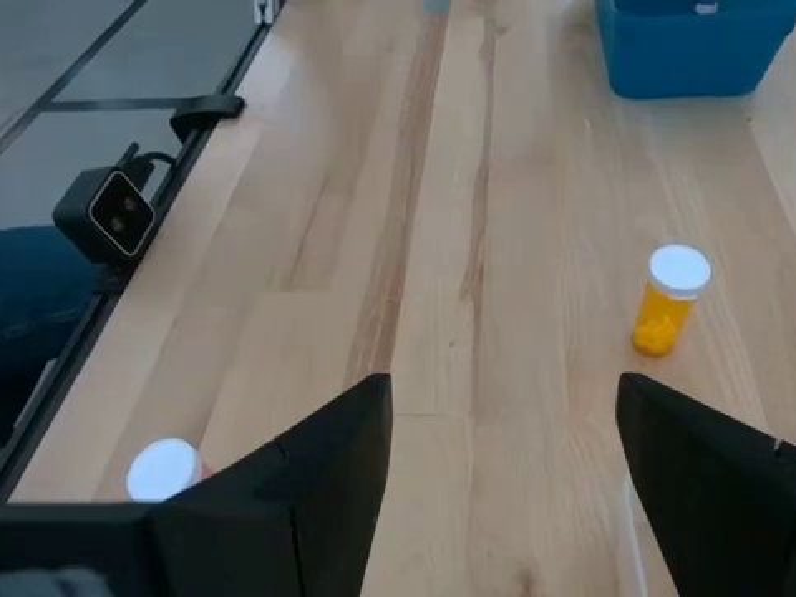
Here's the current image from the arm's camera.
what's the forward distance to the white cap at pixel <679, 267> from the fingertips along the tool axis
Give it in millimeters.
132 mm
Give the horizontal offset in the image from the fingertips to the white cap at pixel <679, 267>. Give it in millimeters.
Right: 89 mm
